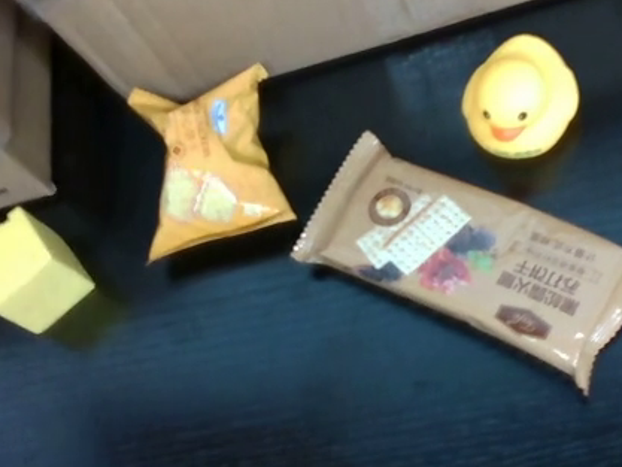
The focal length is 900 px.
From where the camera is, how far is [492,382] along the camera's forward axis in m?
0.352

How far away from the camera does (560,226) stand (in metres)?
0.353

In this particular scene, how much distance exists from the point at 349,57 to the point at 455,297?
0.478ft

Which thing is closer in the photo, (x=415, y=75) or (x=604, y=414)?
(x=604, y=414)

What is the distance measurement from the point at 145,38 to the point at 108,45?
1.7cm

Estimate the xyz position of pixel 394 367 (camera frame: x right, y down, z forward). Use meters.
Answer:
(0.034, 0.055, 0.367)

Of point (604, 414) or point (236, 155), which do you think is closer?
point (604, 414)

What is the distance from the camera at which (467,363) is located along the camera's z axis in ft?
1.176

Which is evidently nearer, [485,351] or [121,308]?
[485,351]

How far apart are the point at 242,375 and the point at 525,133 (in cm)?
15.6

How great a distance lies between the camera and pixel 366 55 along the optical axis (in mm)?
438

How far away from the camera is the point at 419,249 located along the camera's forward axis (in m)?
0.365

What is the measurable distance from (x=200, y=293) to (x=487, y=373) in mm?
135

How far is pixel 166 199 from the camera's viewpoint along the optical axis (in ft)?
1.337

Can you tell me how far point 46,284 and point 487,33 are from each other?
0.231 metres

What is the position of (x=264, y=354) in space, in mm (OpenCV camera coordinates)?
(-20, 52, 387)

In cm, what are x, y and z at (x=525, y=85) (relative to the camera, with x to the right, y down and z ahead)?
(8.5, -5.8, 36.0)

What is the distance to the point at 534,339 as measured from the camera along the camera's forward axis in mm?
337

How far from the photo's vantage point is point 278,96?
0.444 m

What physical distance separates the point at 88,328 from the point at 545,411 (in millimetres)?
208

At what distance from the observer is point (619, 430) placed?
330 millimetres
